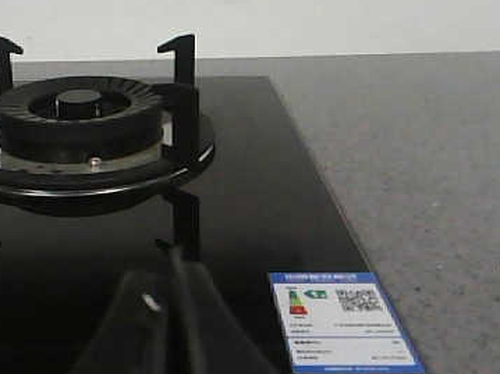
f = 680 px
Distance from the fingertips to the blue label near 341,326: 16.7 centimetres.
